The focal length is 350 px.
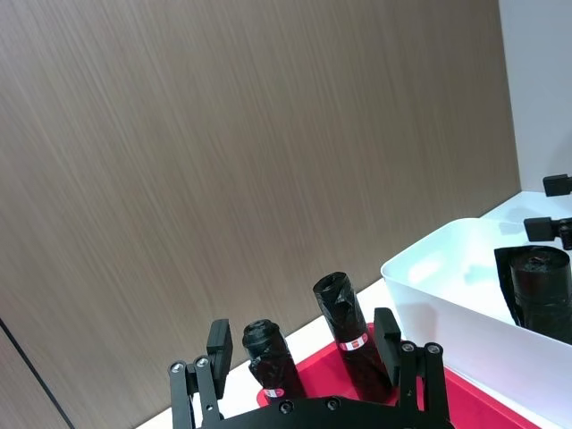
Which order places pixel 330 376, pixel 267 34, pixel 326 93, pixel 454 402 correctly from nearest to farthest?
pixel 454 402 < pixel 330 376 < pixel 267 34 < pixel 326 93

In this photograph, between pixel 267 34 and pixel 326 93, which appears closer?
pixel 267 34

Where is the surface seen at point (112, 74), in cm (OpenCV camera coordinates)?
(-22.7, -17.6, 45.3)

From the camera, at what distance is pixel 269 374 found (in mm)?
353

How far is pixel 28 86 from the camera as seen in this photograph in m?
0.416

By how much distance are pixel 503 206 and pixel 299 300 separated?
542mm

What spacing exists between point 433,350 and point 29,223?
477 millimetres

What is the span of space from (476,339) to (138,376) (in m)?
0.454

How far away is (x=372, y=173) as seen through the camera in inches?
25.68

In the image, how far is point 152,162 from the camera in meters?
0.486

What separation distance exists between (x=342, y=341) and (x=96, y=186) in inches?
14.46

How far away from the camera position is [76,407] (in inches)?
18.78

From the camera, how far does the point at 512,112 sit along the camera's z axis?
0.803 m

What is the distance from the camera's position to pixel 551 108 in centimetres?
73.5

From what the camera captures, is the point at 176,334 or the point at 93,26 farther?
the point at 176,334

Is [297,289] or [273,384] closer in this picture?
[273,384]

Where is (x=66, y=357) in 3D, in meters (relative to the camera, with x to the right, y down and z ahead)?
(-0.296, 0.197, 0.466)

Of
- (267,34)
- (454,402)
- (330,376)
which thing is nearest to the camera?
(454,402)

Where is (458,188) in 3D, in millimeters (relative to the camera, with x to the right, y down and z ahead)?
(368, -48, 757)

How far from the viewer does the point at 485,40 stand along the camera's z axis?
0.747 metres

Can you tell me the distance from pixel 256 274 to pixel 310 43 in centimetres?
38.5

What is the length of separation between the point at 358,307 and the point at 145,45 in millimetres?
432

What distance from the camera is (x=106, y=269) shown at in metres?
0.476
